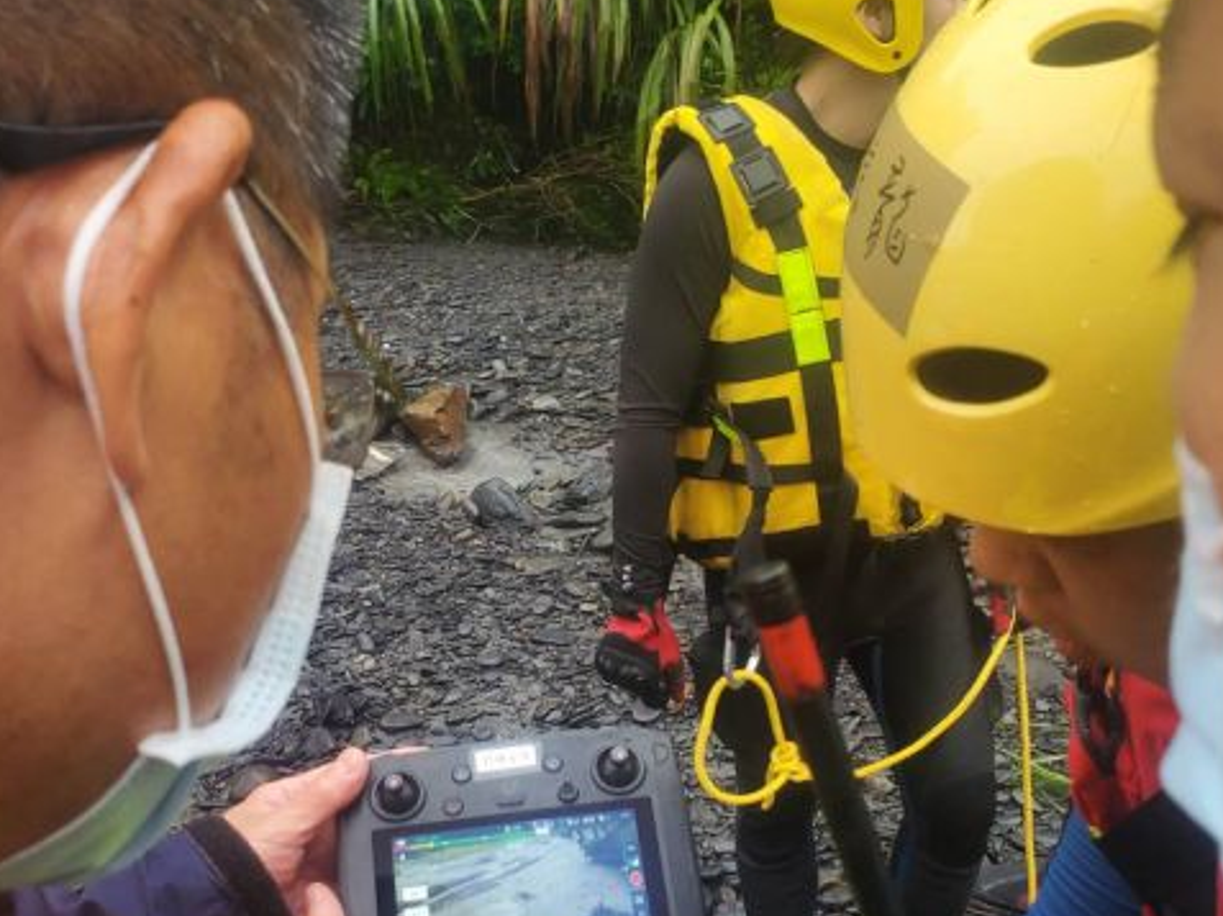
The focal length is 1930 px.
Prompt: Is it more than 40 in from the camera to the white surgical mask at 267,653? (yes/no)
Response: no

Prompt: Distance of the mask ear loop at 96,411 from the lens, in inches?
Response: Close to 12.3 in.

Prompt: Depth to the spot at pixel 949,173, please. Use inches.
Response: The spot at pixel 949,173 sits about 16.9 in away.

